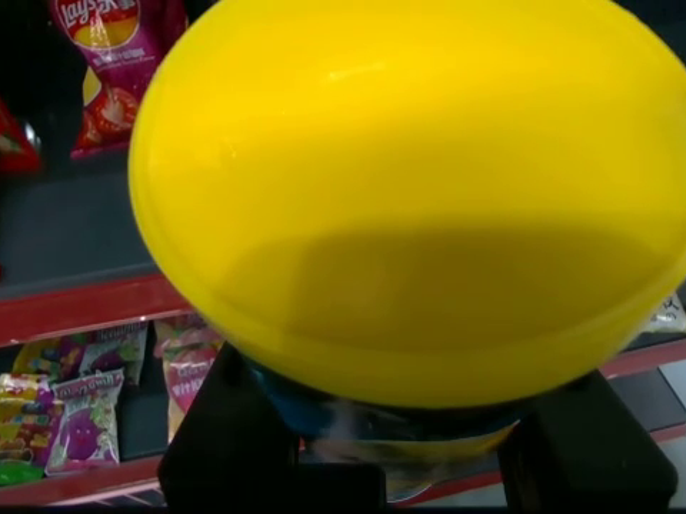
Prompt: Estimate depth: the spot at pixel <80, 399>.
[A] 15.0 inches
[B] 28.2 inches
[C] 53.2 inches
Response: B

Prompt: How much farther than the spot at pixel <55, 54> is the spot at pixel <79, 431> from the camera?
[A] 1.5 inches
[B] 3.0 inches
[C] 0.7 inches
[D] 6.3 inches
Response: D

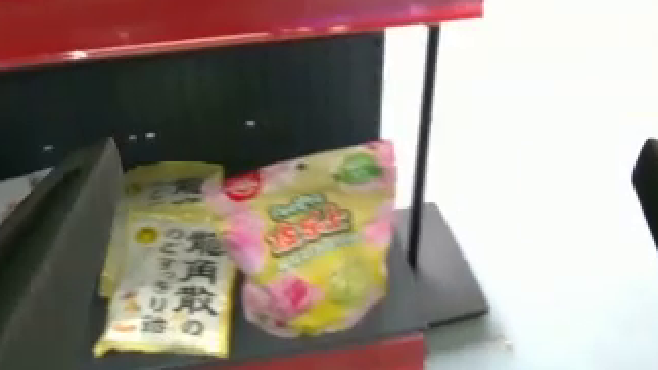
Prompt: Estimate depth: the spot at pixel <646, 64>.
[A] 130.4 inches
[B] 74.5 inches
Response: B

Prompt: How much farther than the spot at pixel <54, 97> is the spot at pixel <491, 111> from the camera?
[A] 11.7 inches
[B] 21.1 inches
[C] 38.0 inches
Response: C

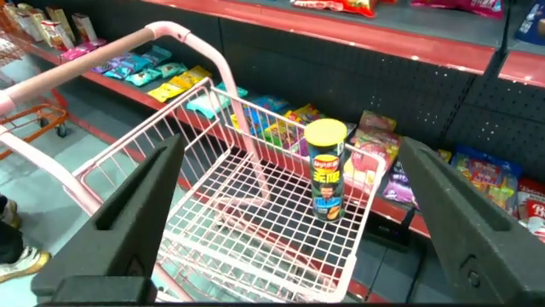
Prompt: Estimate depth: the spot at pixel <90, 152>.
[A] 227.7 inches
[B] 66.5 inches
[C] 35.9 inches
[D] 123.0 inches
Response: B

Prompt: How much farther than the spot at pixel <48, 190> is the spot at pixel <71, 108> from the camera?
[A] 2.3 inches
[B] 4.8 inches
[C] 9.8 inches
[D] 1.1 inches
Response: C

